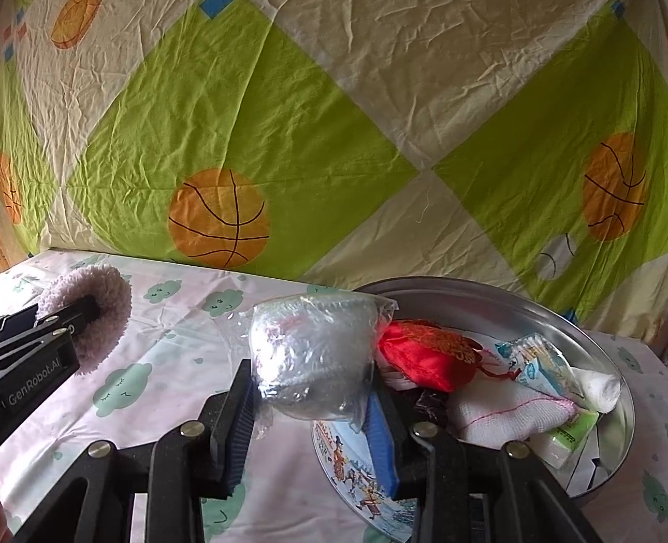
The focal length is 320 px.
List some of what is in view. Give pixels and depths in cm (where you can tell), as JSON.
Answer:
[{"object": "round cookie tin", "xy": [604, 437]}, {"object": "red satin pouch", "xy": [427, 351], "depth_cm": 19.3}]

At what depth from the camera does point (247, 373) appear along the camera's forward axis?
4.09 inches

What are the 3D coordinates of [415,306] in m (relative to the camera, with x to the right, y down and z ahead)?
(0.087, 0.037, 0.333)

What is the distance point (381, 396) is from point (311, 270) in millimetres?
341

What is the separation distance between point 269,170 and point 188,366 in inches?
9.14

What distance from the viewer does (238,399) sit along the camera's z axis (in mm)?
89

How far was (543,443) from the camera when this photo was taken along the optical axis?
0.172 meters

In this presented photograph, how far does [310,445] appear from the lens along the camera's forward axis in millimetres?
198

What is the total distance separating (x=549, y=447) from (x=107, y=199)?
1.970 ft

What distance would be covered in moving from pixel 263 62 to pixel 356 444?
37.0 cm

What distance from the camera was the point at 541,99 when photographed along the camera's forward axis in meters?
0.282

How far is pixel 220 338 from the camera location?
302mm

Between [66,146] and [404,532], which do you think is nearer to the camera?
[404,532]

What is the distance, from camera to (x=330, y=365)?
0.325 feet

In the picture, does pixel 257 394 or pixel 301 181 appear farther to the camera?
pixel 301 181

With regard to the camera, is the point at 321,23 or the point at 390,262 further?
the point at 390,262

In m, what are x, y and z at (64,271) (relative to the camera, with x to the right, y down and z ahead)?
(-0.453, -0.007, 0.397)

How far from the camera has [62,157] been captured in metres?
0.362
